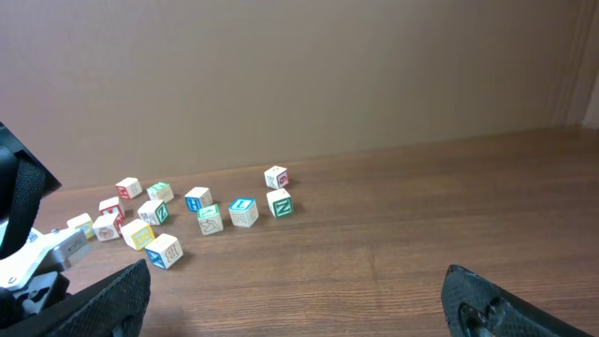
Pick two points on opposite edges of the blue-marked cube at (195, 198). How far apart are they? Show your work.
True span: about 4.1 cm
Endpoints: (186, 203), (209, 192)
Apparent span = sqrt((209 - 186)^2 + (203 - 192)^2) = 25 px
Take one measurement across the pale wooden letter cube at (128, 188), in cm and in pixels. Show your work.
True span: about 4.1 cm
Endpoints: (119, 193), (139, 183)
Apparent span = sqrt((139 - 119)^2 + (193 - 183)^2) = 22 px
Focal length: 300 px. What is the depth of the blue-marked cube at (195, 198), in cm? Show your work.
Distance = focal length * true span / apparent span = 300 * 4.1 / 25 = 49.2 cm
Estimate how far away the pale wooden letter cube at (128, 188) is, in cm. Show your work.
Distance = focal length * true span / apparent span = 300 * 4.1 / 22 = 55.9 cm
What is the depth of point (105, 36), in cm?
53.8
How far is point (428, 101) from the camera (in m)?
0.59
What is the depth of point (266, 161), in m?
0.65
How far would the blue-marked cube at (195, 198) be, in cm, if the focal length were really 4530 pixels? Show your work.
Distance = focal length * true span / apparent span = 4530 * 4.1 / 25 = 742.9 cm
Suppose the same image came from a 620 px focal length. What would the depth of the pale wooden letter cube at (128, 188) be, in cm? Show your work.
Distance = focal length * true span / apparent span = 620 * 4.1 / 22 = 115.5 cm
